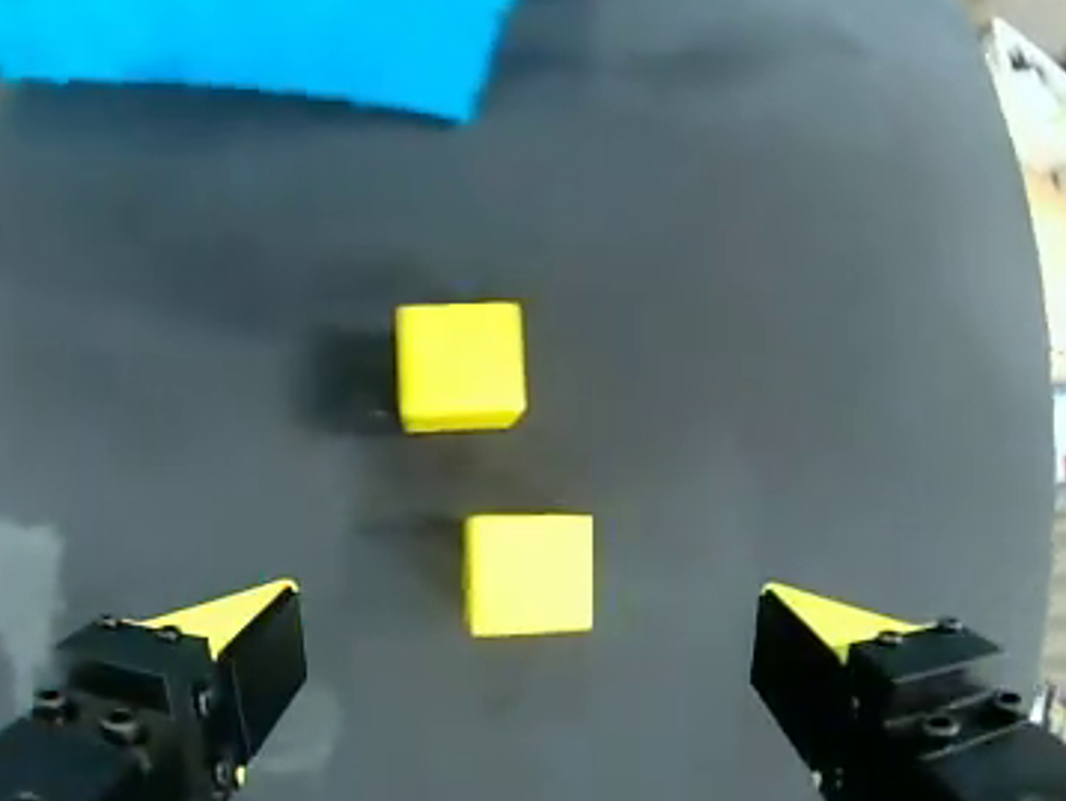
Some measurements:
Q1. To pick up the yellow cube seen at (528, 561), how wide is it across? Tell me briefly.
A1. Something like 0.032 m.

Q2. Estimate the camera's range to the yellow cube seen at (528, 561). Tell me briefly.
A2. The yellow cube seen at (528, 561) sits about 0.152 m away.

